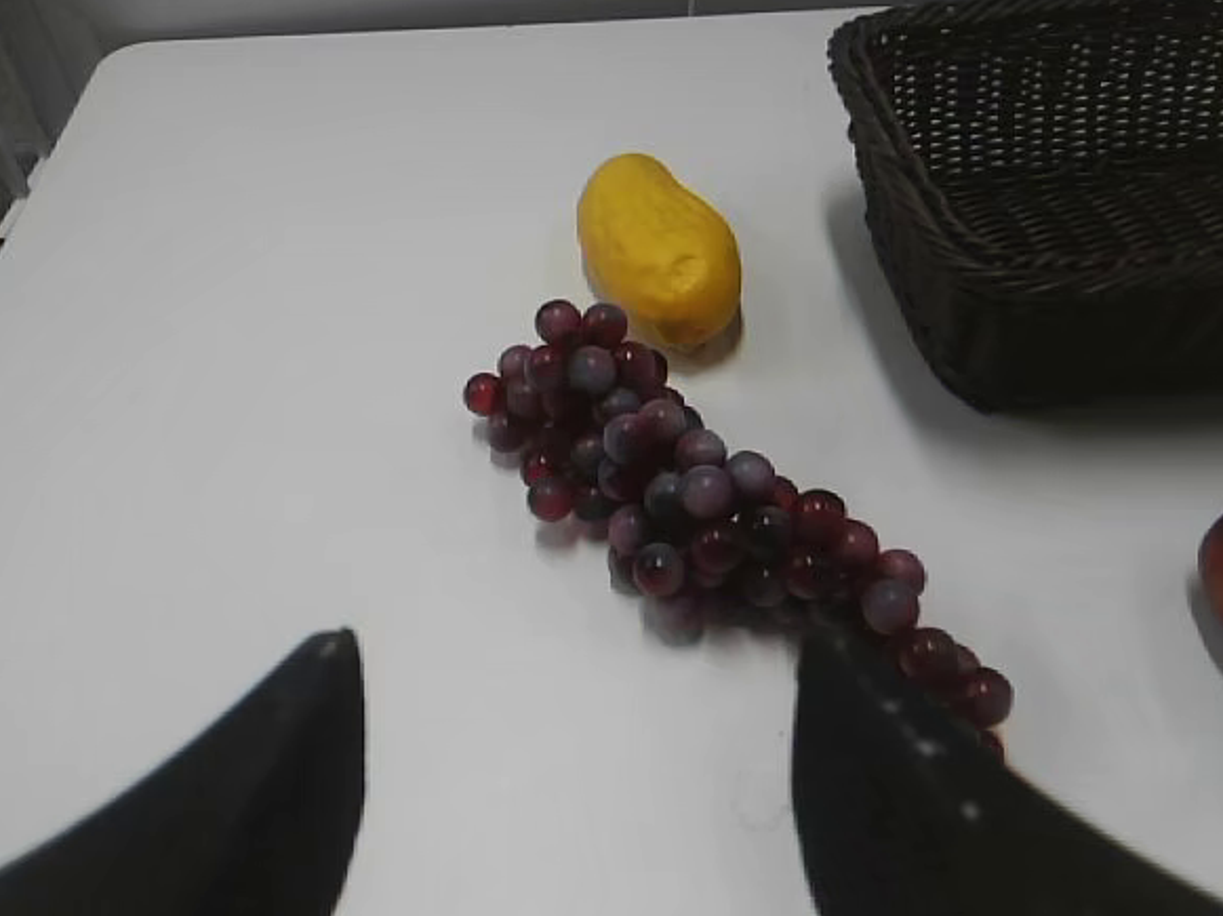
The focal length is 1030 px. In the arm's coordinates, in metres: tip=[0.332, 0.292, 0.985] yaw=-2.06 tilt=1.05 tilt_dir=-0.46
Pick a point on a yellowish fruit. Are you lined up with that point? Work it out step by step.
Yellowish fruit: at (659, 249)
Spot straight below the gripper: below the image
Error right in the image ~ 0.033 m
Error up in the image ~ 0.293 m
Image right, in the arm's axes = (cos(yaw), sin(yaw)) = (cos(-2.06), sin(-2.06)) = (-0.470, -0.883)
Image up, in the arm's axes = (-sin(yaw), cos(yaw)) = (0.883, -0.470)
Move = error right * image right + error up * image up = 0.033 * (-0.470, -0.883) + 0.293 * (0.883, -0.470) = (0.243, -0.167) m
New position = tip + move = (0.332, 0.292) + (0.243, -0.167) = (0.575, 0.125) m
Distance to move = sqrt(0.243**2 + (-0.167)**2) = 0.295 m
Lined up (within 0.02 m)? 0.295 >= 0.02, so no
